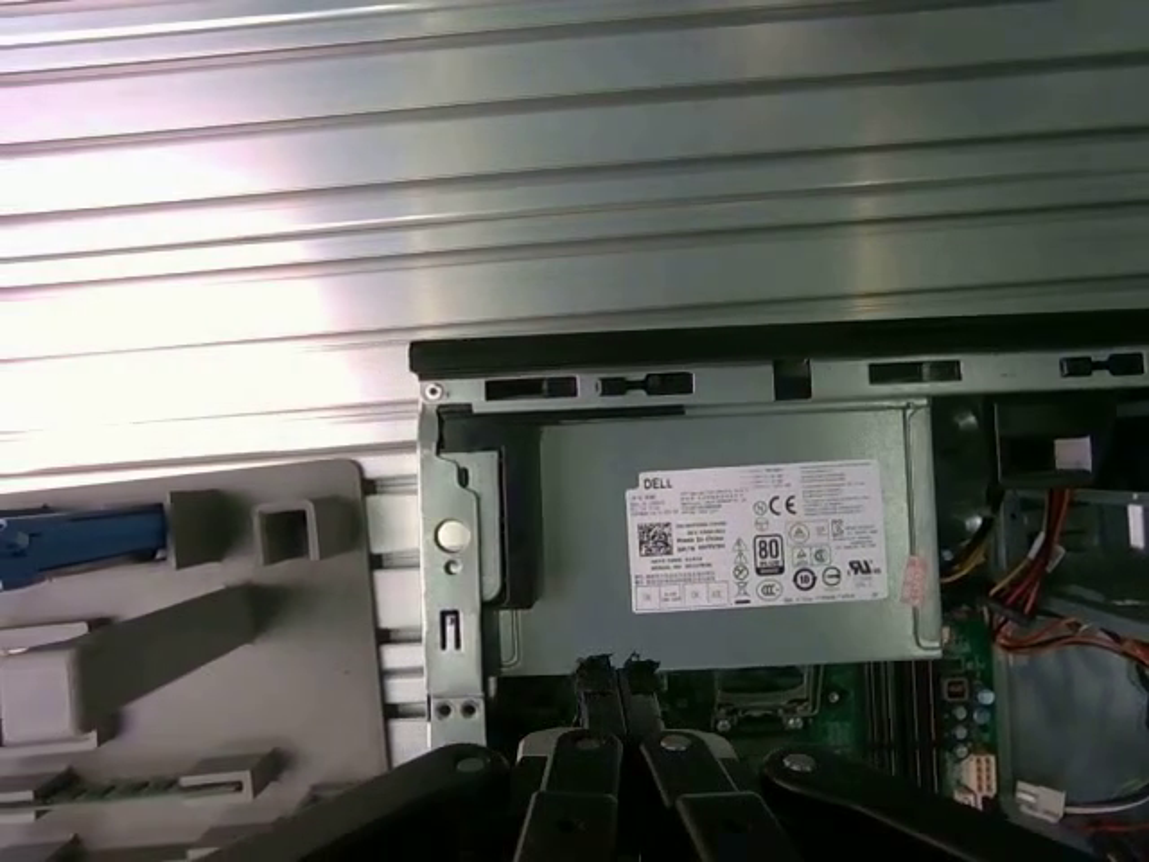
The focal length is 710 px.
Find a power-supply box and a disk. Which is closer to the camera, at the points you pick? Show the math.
Power-supply box: pixel (717, 539), depth ≈ 21.3 cm
Disk: pixel (72, 539), depth ≈ 27.5 cm
Compare the depths: 21.3 < 27.5
Closer: power-supply box
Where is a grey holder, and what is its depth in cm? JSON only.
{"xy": [43, 694], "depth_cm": 23.0}
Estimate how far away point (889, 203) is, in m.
0.372
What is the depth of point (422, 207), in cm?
37.8
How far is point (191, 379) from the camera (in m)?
0.379
